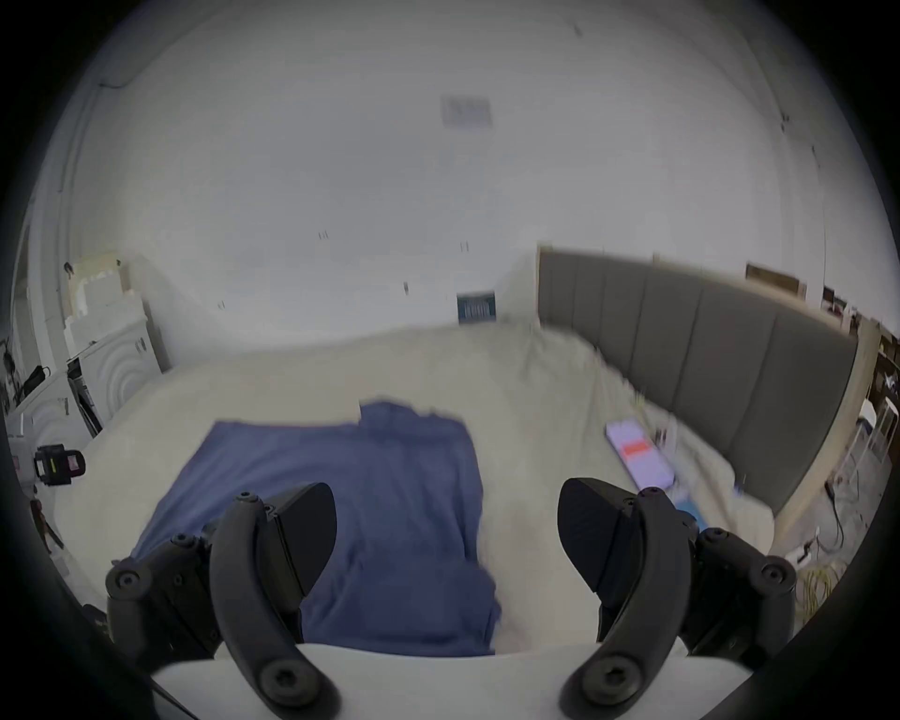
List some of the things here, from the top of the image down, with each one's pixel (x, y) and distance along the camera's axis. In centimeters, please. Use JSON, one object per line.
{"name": "dark blue sign", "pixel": [479, 307], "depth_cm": 121.3}
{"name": "dark blue shirt", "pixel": [402, 574], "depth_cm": 25.5}

